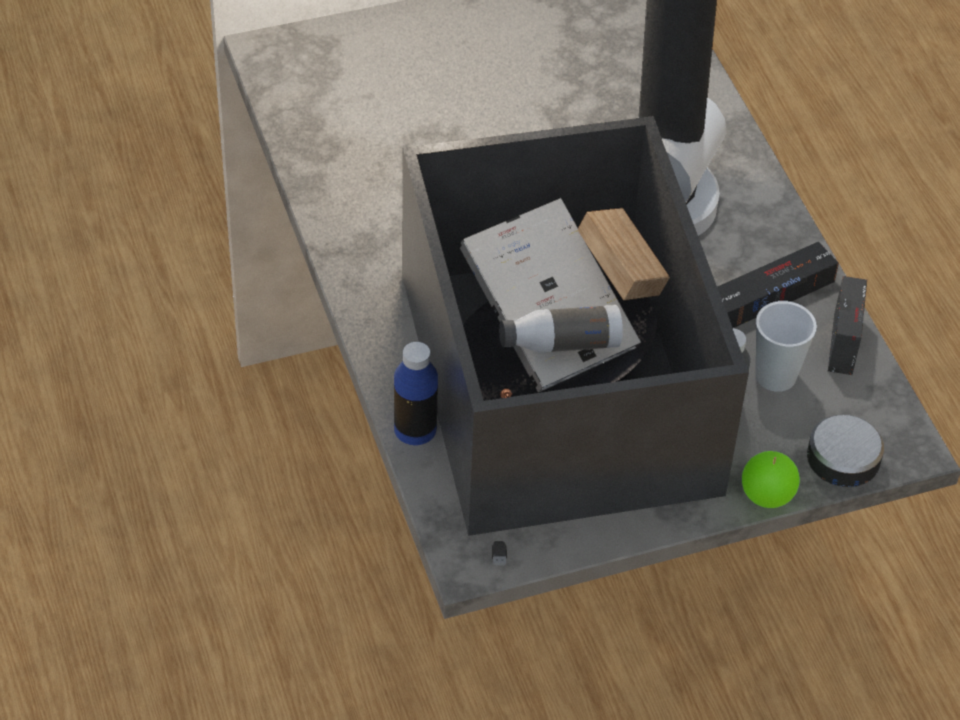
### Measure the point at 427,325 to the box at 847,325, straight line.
About 0.49 m

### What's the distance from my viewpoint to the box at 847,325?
About 2.67 m

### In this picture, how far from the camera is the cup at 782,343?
About 2.70 m

